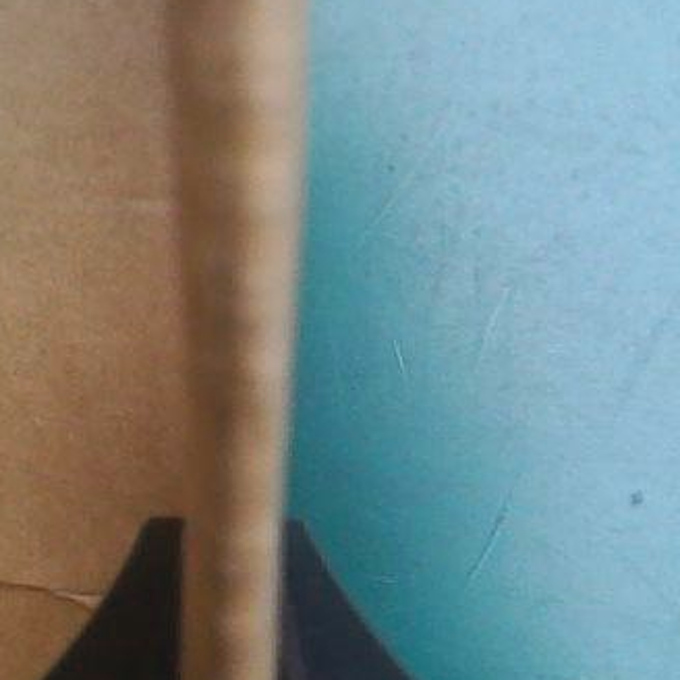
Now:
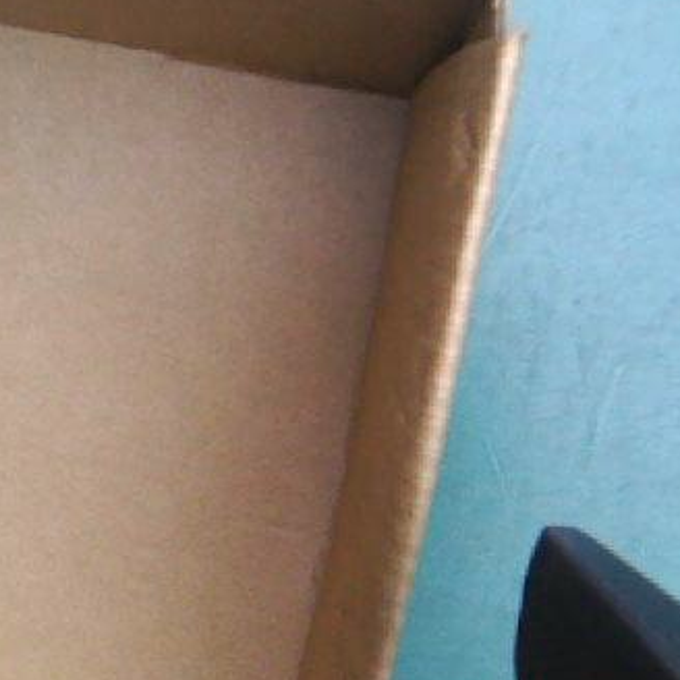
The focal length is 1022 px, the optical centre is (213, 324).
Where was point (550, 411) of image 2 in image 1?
[448, 321]
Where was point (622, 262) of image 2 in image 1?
[516, 203]
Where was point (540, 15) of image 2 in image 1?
[466, 1]
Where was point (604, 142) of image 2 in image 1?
[509, 105]
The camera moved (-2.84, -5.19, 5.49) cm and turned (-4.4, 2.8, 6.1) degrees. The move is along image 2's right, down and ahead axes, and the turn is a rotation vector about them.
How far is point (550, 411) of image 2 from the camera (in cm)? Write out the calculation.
Match in image 1: (448, 321)
Lens distortion: small
Without the rotation = (448, 321) rotated by (4.4, -2.8, -6.1) degrees = (391, 221)
Parallax in y = 221 - 411 = -190 px
Pixels from centre = 221 - 324 = -103 px
Depth = (focal length · move down - pixels from centre · move ahead) / parallax = (1022 · (-5.19) - (-103) · 5.49) / (-190) = (-5304.18 - (-565.47)) / (-190) = -4738.71 / (-190) = 24.9 cm
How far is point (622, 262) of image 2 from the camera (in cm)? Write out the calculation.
Match in image 1: (516, 203)
Lens distortion: small
Without the rotation = (516, 203) rotated by (4.4, -2.8, -6.1) degrees = (447, 96)
Parallax in x = 447 - 622 = -175 px
Pixels from centre = 447 - 213 = 234 px
Depth = (focal length · move right - pixels from centre · move ahead) / parallax = (1022 · (-2.84) - 234 · 5.49) / (-175) = (-2902.48 - 1284.66) / (-175) = -4187.14 / (-175) = 23.9 cm
